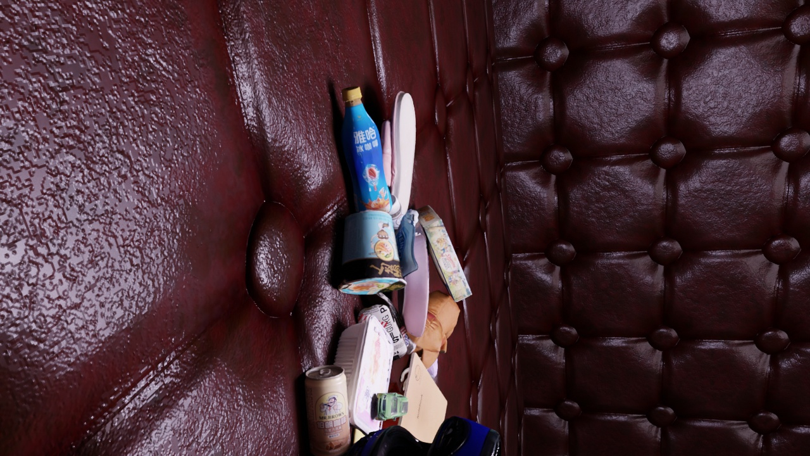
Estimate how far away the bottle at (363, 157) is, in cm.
96.8
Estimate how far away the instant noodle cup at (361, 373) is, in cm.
93.3
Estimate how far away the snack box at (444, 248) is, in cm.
128.0
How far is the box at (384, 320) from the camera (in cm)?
106.5
